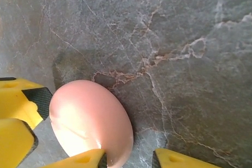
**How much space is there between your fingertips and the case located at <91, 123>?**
23 mm

